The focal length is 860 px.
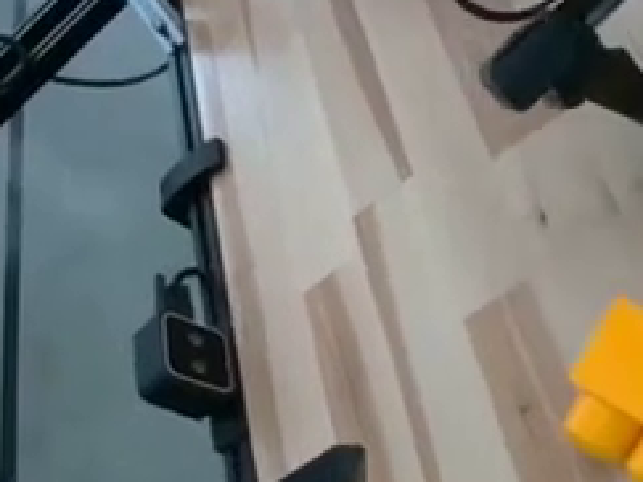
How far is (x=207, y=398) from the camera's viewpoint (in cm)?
47.6

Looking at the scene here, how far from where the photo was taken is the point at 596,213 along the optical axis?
385mm

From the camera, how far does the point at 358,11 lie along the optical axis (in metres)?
0.577

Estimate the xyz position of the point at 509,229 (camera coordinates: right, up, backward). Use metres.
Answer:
(0.092, 0.006, -0.416)

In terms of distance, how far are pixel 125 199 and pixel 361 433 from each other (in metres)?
2.120

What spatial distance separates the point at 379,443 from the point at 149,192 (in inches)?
80.72

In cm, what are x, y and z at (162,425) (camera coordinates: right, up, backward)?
(-34.4, -40.9, -194.9)

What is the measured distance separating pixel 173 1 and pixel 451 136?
0.363 metres

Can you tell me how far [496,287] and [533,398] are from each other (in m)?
0.063

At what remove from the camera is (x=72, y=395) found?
87.80 inches

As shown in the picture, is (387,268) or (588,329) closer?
(588,329)

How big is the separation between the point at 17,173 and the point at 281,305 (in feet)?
8.774

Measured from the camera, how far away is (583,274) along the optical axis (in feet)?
1.234

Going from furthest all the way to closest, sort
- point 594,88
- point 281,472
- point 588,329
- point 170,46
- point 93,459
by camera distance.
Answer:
point 93,459
point 170,46
point 281,472
point 588,329
point 594,88

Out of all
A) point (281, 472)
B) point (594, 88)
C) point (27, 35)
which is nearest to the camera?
point (594, 88)

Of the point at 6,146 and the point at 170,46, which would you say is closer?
the point at 170,46

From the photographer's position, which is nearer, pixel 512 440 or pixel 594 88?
pixel 594 88

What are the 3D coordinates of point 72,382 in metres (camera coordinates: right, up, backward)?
(-0.613, -0.361, -2.258)

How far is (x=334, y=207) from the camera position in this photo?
508mm

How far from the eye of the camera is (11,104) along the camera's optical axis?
2.885ft

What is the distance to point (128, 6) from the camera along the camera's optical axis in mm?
806

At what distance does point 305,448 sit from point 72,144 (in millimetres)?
2511

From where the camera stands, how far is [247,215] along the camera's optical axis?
0.563m
